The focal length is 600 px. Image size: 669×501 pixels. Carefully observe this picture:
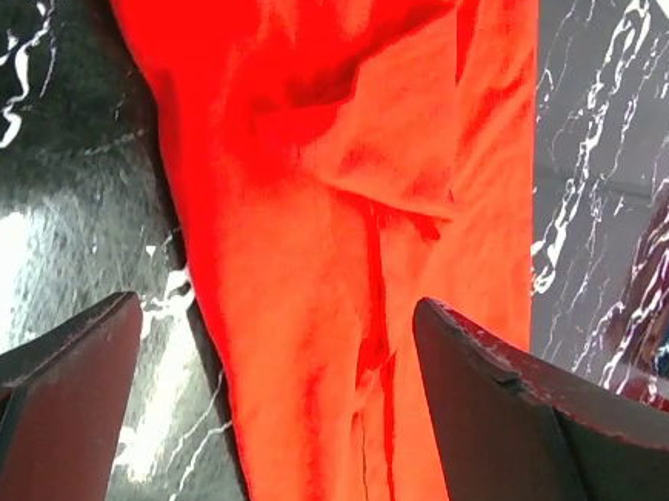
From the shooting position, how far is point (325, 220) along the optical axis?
25.6 cm

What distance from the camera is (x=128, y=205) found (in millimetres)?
213

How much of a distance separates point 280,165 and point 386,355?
0.140 metres

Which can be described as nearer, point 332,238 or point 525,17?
point 332,238

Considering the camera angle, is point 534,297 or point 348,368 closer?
point 348,368

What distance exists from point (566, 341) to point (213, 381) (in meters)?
0.326

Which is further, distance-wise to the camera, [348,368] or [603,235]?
[603,235]

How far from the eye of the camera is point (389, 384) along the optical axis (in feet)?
1.116

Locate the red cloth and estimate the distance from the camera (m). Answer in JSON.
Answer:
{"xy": [359, 166], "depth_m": 0.236}

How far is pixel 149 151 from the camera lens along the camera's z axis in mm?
212

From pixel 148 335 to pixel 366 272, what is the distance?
10.7 cm

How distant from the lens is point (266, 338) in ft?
0.842

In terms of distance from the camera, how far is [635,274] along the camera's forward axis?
1.776 feet

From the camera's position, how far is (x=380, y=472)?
0.363m

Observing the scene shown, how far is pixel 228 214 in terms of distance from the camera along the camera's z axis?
0.220 m

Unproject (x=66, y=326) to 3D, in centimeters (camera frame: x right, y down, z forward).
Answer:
(-5.2, 1.5, 11.4)

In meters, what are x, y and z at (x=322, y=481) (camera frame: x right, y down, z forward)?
(-0.007, 0.118, 0.308)

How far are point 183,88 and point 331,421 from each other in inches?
7.01
